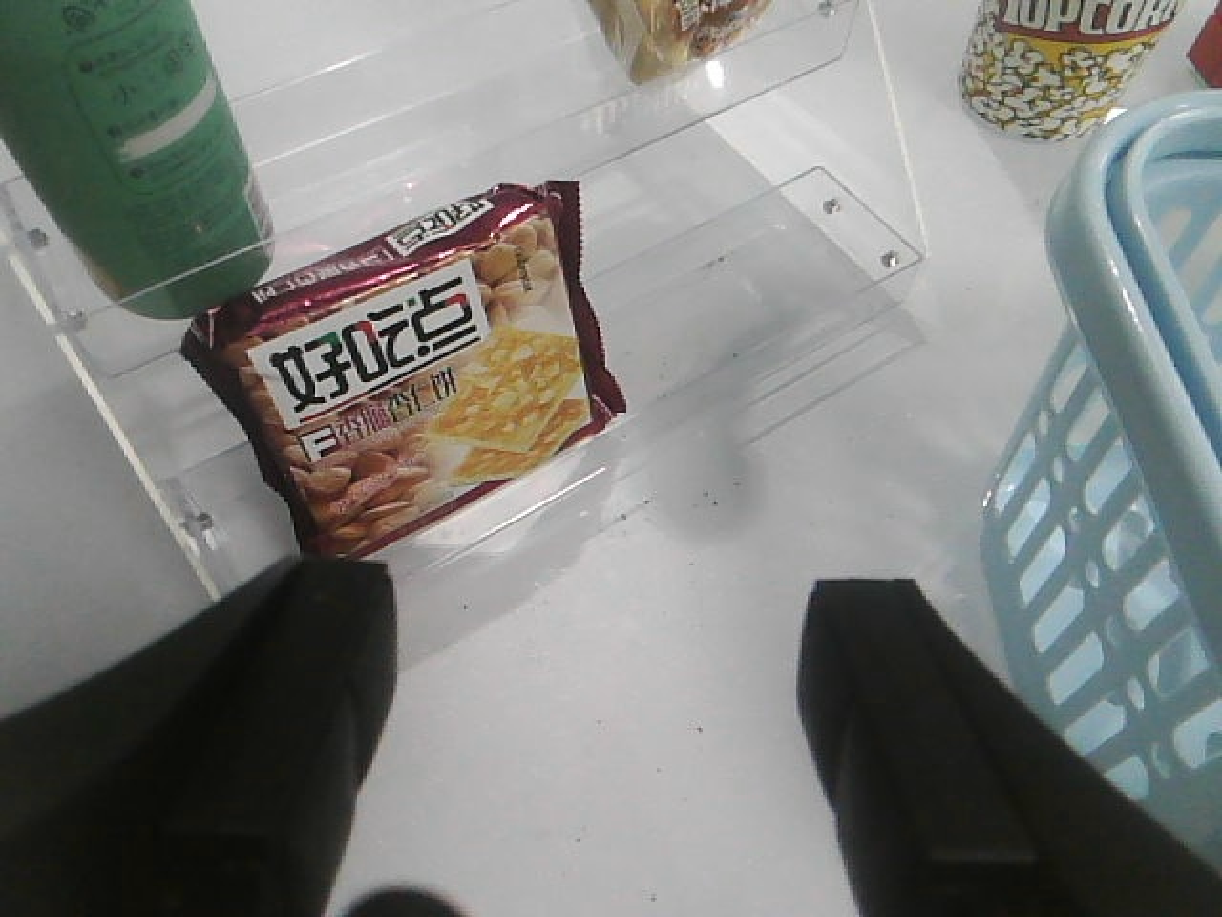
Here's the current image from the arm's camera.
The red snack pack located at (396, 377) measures 13.6 centimetres across.
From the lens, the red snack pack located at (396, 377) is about 33.7 centimetres away.
